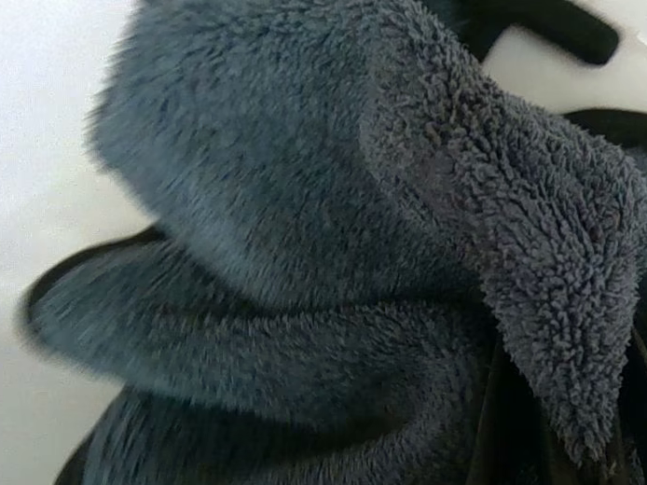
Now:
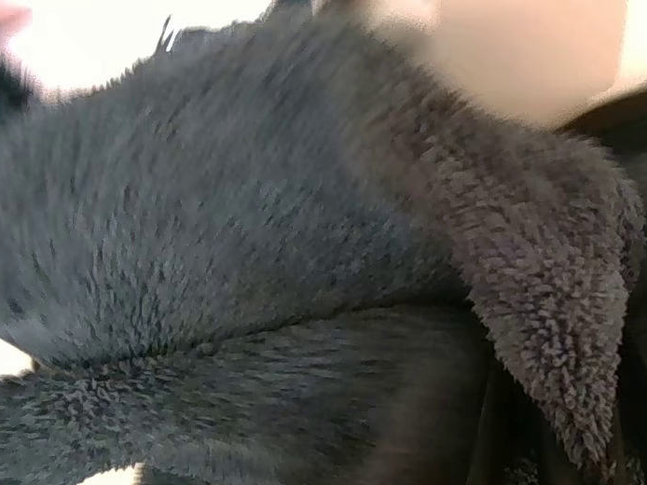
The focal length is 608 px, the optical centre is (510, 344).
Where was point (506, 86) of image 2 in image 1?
out of view
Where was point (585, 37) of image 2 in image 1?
out of view
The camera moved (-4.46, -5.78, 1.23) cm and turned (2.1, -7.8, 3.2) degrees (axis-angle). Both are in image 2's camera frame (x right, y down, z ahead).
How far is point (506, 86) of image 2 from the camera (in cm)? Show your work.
Same point in image 1: out of view, so can't triangulate
Depth by eye ≈ 12.4 cm
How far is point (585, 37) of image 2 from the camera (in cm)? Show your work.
Same point in image 1: out of view, so can't triangulate
Depth by eye ≈ 11.9 cm
